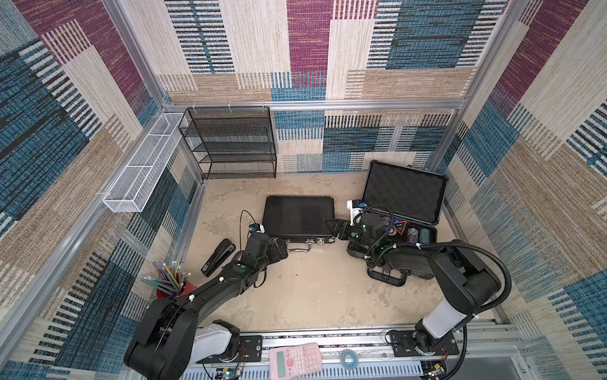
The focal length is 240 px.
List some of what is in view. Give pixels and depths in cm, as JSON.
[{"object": "black wire mesh shelf", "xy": [227, 142], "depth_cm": 111.8}, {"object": "red pencil cup", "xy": [166, 275], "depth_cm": 77.1}, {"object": "white wire mesh basket", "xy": [131, 190], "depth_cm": 71.9}, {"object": "blue tape roll", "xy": [345, 353], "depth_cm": 73.1}, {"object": "pink calculator", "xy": [291, 363], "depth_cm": 71.2}]
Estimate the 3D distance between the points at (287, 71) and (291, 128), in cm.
25.5
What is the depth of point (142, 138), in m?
0.807
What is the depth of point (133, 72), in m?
0.807
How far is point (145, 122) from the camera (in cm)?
86.1
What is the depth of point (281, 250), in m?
0.814
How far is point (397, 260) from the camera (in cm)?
65.0
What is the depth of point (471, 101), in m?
0.939
